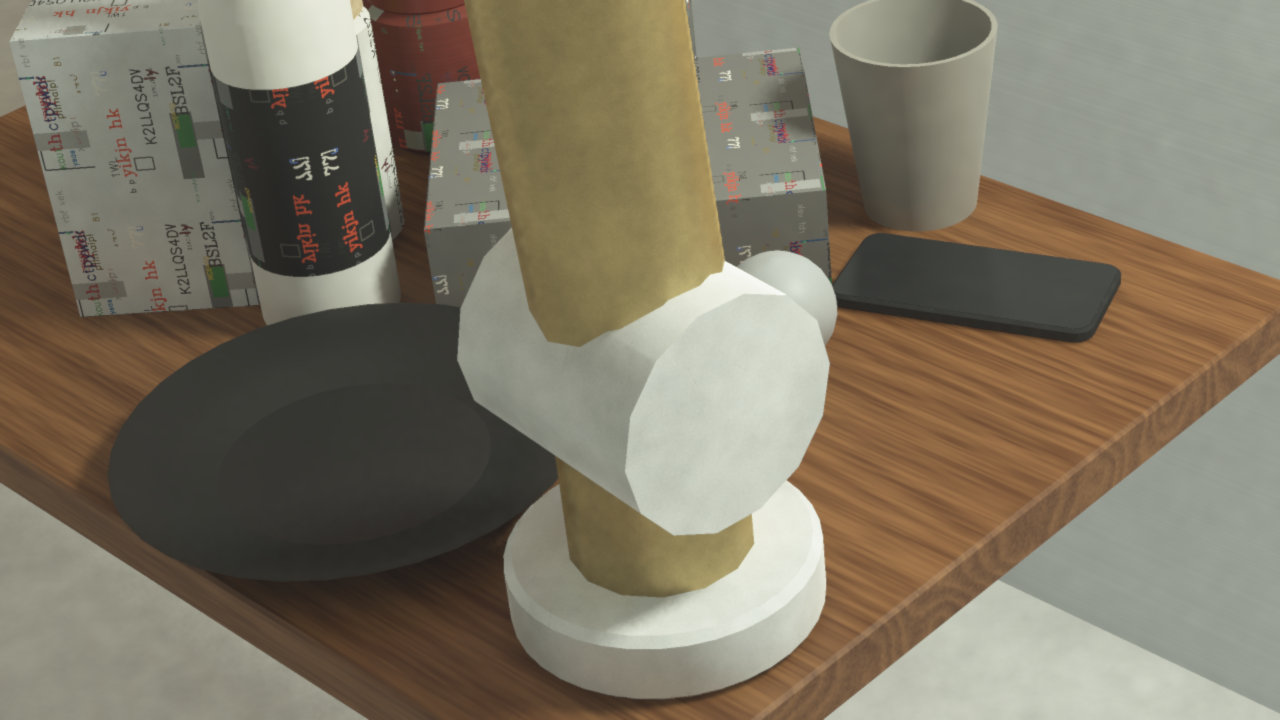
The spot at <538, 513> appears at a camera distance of 1.13 m.
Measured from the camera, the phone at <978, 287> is 1.31 m away.
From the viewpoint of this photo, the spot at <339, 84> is 1.28 m away.
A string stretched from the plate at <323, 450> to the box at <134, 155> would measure 0.21 m.
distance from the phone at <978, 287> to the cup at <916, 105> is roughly 0.10 m
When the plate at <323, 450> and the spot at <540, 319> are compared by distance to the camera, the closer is the spot at <540, 319>.
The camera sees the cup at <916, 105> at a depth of 1.32 m.
